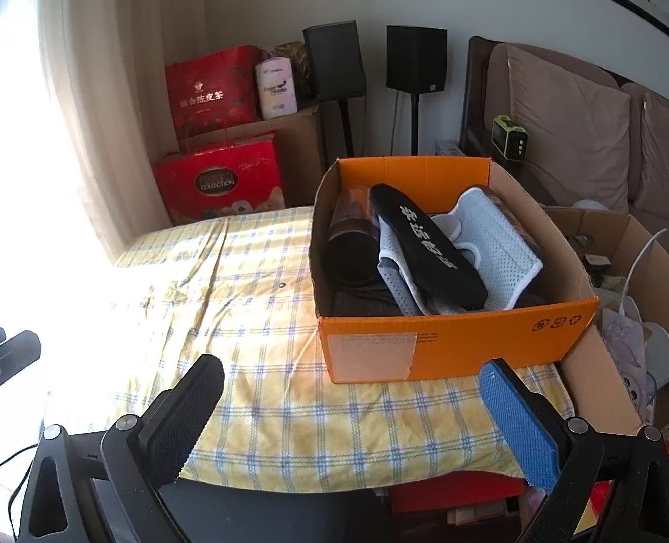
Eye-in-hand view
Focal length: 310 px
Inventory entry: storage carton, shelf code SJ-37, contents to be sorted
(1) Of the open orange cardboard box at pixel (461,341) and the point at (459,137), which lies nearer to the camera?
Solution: The open orange cardboard box at pixel (461,341)
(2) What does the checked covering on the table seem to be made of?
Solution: Woven fabric
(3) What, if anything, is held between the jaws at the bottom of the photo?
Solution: Nothing
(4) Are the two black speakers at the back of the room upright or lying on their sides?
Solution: The two black speakers are upright on stands.
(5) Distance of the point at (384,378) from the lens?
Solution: 0.253 metres
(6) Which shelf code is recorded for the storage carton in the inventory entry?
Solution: The shelf code recorded for the storage carton is SJ-37.
